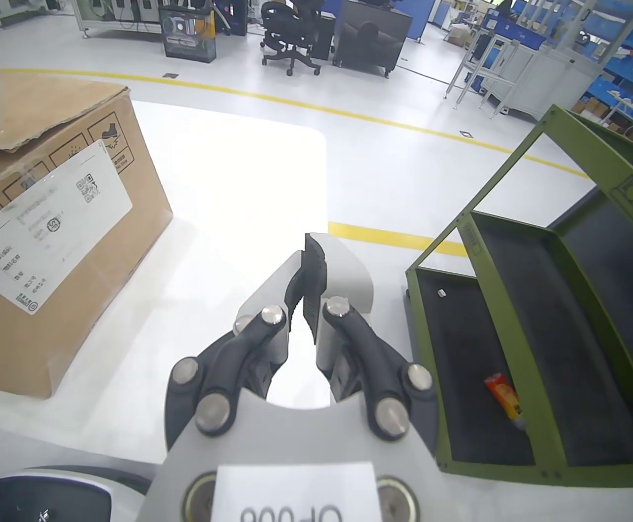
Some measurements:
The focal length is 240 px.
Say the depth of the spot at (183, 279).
Roughly 0.9 ft.
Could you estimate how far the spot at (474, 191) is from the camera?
About 5.6 ft.
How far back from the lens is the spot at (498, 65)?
About 8.9 ft.
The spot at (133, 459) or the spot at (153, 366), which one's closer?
The spot at (133, 459) sits closer.
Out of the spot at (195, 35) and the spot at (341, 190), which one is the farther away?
The spot at (195, 35) is the more distant one.
